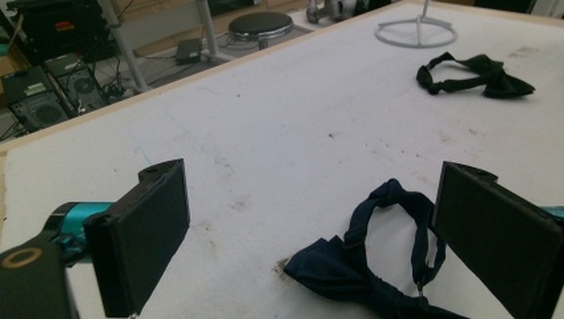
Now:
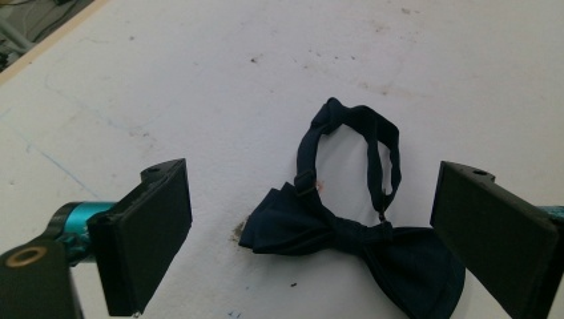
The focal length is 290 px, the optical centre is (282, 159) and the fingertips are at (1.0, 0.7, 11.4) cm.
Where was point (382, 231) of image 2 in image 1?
[418, 301]
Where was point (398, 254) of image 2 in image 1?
out of view
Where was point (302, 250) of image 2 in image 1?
[337, 295]
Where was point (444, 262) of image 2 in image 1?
out of view
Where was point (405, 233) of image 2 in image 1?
[441, 313]
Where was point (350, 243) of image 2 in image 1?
[384, 302]
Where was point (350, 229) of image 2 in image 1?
[387, 290]
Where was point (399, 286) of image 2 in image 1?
out of view
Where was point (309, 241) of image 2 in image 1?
[346, 287]
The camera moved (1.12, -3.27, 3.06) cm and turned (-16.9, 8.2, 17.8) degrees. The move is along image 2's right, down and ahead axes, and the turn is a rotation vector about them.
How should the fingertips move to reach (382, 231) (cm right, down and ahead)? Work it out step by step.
Match in image 1: (418, 301)
Lens distortion: small
Without the rotation = (418, 301) rotated by (16.9, -8.2, -17.8) degrees = (383, 167)
Parallax in y = 167 - 231 = -64 px
Pixels from centre = 167 - 159 = 8 px
Depth = (focal length * move down - pixels from centre * move ahead) / parallax = (290 * (-3.27) - 8 * 3.06) / (-64) = (-948.3 - 24.48) / (-64) = -972.78 / (-64) = 15.2 cm
Right of the camera = (x - centre x) * depth / focal length = (382 - 282) * 15.2 / 290 = 5.2 cm
Down from the camera = (y - centre y) * depth / focal length = (231 - 159) * 15.2 / 290 = 3.8 cm
From the fingertips = (right, down, depth) - fingertips = (5.2, 3.8, 15.2) - (1.0, 0.7, 11.4) = (4.2, 3.1, 3.8) cm
If I closed now, would that point be between the fingertips? no
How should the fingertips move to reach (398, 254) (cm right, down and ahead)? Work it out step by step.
Match in image 1: out of view, so can't triangulate
Depth ~ 15.1 cm
Right of the camera = (x - centre x) * depth / focal length = (398 - 282) * 15.1 / 290 = 6.0 cm
Down from the camera = (y - centre y) * depth / focal length = (254 - 159) * 15.1 / 290 = 4.9 cm
From the fingertips = (right, down, depth) - fingertips = (6.0, 4.9, 15.1) - (1.0, 0.7, 11.4) = (5.0, 4.2, 3.7) cm
If I closed now, would that point be between the fingertips? no
